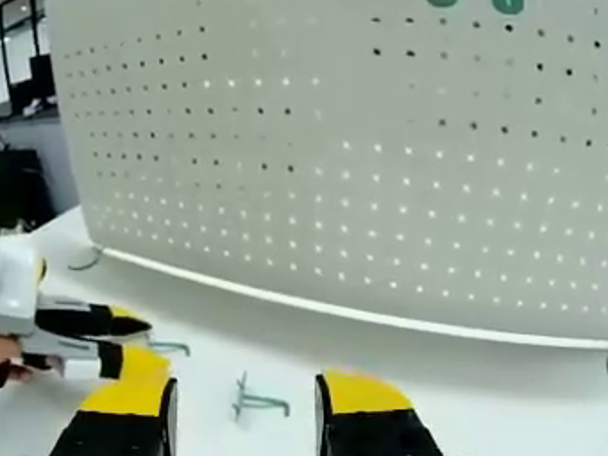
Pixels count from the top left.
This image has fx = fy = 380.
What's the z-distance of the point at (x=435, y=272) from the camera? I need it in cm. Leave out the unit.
33
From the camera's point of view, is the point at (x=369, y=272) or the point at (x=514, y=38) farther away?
point at (x=369, y=272)
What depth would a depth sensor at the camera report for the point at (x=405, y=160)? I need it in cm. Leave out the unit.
30
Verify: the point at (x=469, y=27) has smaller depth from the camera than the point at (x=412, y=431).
No.
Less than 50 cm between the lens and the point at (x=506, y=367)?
Yes.
